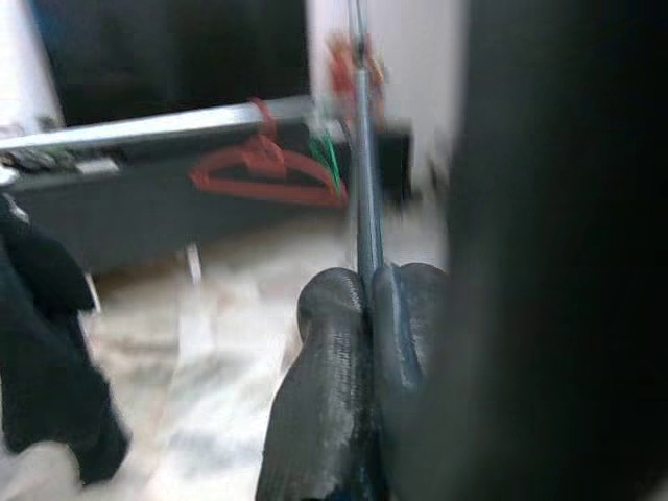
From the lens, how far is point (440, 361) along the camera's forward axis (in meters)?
0.069

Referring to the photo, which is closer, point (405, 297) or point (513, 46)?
point (405, 297)

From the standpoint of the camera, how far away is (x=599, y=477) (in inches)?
2.52

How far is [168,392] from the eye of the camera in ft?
3.874

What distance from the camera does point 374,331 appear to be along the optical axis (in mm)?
77

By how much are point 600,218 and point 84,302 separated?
2.445 ft

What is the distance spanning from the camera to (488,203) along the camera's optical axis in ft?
0.227

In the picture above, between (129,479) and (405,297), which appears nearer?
(405,297)

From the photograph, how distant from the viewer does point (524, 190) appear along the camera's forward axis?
0.066m

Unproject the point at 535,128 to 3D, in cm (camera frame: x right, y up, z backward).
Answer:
(3.1, 1.9, -6.6)

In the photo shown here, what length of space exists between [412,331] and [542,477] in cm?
2.9

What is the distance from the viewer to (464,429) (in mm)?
64

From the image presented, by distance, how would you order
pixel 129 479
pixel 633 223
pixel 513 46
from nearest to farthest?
1. pixel 633 223
2. pixel 513 46
3. pixel 129 479

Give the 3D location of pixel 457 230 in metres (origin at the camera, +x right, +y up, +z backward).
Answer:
(0.021, 0.004, -0.073)

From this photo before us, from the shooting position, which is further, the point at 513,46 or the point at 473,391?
the point at 513,46

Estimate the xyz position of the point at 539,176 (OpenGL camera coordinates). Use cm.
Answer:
(3.1, 1.2, -6.5)

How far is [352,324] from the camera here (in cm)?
7.8

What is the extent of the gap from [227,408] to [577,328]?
1189 mm

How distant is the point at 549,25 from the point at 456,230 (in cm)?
3.6

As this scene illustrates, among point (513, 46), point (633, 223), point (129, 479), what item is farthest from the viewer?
point (129, 479)

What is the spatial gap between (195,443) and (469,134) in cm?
112.0

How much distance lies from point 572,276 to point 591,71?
1.25 inches

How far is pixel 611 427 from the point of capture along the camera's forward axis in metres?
0.063
